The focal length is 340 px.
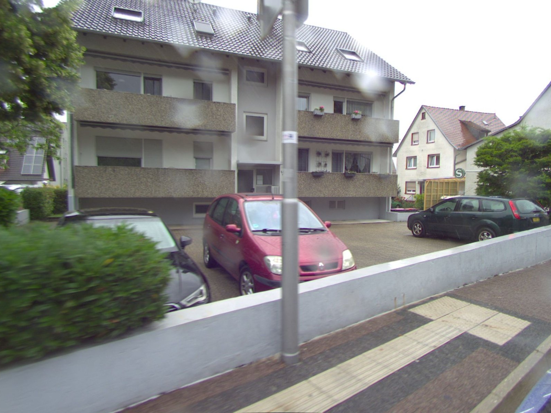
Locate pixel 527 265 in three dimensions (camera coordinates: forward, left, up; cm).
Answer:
(629, -470, -106)

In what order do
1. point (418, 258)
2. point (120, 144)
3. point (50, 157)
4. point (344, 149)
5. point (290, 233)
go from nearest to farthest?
point (290, 233) < point (418, 258) < point (120, 144) < point (344, 149) < point (50, 157)

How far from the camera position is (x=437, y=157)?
37719 mm

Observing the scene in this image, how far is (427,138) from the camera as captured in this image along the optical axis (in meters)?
36.5

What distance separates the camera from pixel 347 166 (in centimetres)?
1906

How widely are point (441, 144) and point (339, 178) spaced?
23.3m

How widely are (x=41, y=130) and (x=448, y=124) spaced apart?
122 ft

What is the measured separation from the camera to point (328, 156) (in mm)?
18143

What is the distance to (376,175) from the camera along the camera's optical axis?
17416 mm

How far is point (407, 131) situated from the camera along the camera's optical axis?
3883 cm

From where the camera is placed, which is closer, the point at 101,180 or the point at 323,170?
the point at 101,180

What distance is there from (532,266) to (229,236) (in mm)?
5659

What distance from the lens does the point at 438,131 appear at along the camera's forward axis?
115ft

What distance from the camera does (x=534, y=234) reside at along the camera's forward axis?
259 inches

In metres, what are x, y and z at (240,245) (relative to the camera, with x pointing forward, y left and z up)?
(5.25, 0.54, -0.58)

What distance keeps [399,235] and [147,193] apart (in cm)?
976

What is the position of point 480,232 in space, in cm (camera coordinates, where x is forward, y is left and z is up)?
(1000, -607, -75)

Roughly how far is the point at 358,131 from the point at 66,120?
41.7ft

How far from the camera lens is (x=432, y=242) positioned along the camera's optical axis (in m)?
10.7

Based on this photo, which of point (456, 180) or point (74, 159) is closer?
point (74, 159)

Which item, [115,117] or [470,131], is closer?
[115,117]

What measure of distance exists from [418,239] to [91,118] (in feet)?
40.7

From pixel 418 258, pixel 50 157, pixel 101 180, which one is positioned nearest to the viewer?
pixel 418 258
